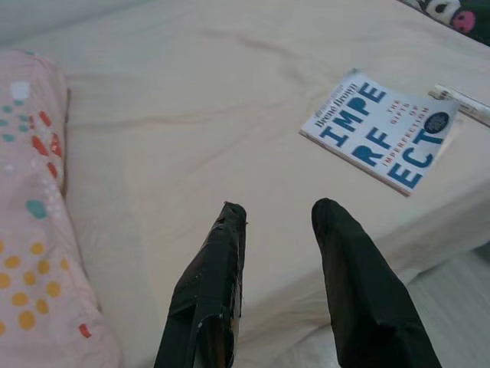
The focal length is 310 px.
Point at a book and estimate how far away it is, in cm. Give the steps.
Location: (390, 133)
Opposite edges: (334, 91), (438, 153)
Size in pixels = √((438 − 334)² + (153 − 91)²) = 121 px
True size ≈ 18.7 cm
Depth = focal length × true size / size in pixels = 310 × 18.7 / 121 = 47.9 cm
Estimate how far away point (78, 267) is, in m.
0.365
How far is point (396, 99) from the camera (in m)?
0.493
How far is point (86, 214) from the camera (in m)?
0.470
